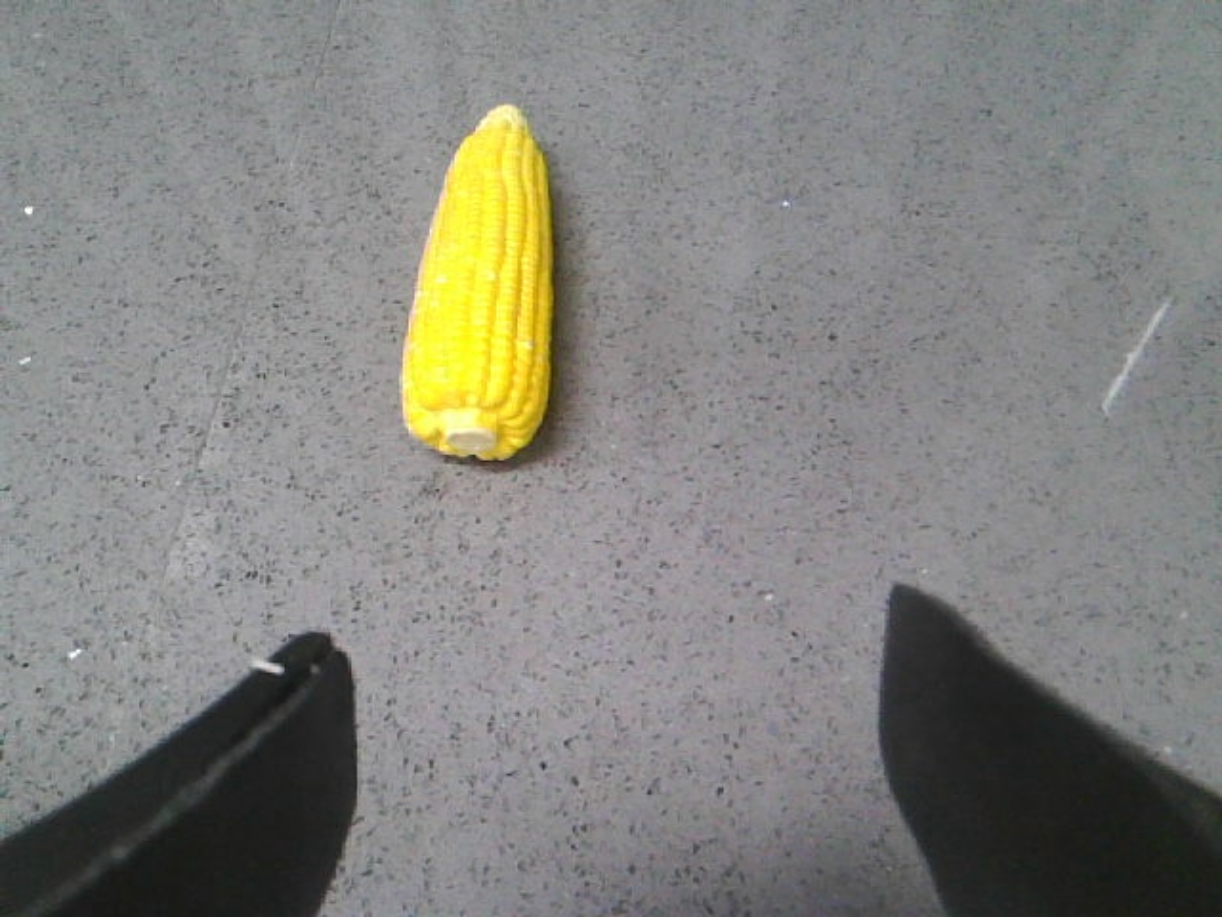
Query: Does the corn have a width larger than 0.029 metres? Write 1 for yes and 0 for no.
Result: 1
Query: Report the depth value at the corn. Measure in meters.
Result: 0.315 metres
